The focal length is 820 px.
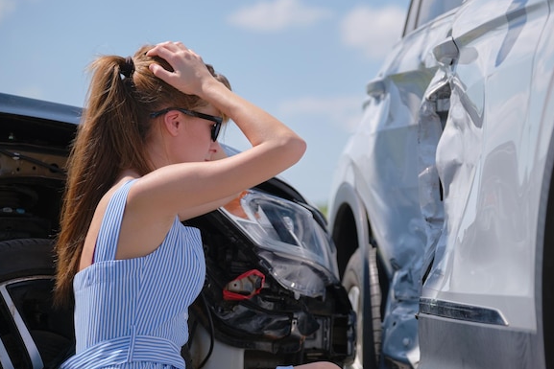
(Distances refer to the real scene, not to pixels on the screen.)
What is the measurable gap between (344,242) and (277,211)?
1605 millimetres

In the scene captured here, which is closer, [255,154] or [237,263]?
[255,154]

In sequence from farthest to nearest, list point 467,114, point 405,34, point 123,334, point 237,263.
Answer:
point 405,34
point 237,263
point 467,114
point 123,334

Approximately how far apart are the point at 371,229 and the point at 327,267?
0.83 m

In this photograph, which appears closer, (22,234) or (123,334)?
(123,334)

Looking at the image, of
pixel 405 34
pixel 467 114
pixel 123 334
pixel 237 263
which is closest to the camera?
pixel 123 334

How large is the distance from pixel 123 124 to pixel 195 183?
411mm

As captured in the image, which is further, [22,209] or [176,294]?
[22,209]

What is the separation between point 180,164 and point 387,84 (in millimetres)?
1983

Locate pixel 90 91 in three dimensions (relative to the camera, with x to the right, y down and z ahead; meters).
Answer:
(-0.58, -0.29, 2.55)

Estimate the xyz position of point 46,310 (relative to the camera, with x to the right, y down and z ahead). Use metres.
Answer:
(-0.76, 0.42, 2.72)

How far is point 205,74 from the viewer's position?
247 centimetres

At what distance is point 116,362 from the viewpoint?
2.16m

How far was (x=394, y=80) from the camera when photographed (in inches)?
151

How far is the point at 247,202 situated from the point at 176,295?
961 millimetres

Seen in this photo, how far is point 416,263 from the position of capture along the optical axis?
11.8 feet

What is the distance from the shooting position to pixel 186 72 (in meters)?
2.46

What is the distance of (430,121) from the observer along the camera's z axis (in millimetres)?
3074

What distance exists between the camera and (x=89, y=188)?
242 cm

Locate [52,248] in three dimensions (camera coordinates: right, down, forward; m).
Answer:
(-0.75, 0.22, 2.75)

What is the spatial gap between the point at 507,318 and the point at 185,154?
1048 mm

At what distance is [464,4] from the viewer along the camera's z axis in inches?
113

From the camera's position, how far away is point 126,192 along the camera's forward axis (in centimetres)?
221
